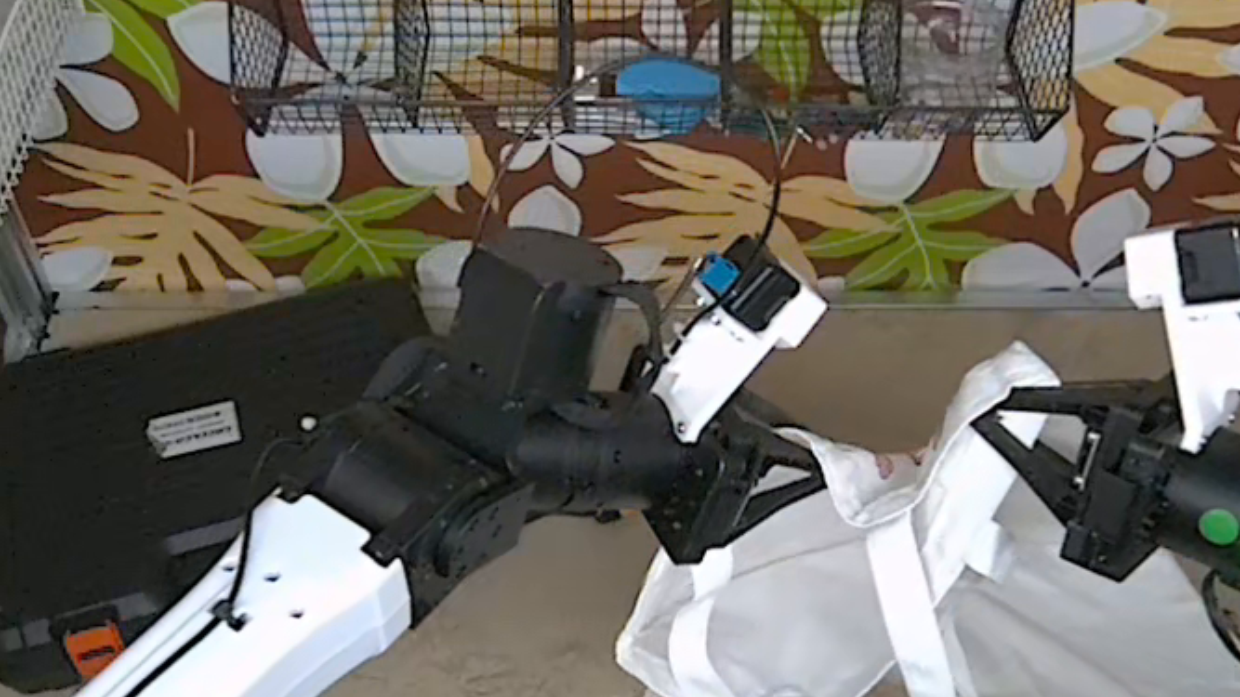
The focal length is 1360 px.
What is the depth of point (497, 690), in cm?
99.3
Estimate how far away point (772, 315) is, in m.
0.622
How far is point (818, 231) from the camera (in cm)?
121.9
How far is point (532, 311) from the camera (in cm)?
54.8
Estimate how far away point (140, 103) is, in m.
1.110
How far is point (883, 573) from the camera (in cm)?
65.4
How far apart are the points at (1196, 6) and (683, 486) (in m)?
0.663
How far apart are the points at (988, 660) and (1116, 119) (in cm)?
51.2
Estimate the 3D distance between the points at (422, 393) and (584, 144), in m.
0.609
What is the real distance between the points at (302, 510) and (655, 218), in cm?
72.2
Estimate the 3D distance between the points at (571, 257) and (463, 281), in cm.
5.4
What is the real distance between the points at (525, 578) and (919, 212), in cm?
47.8
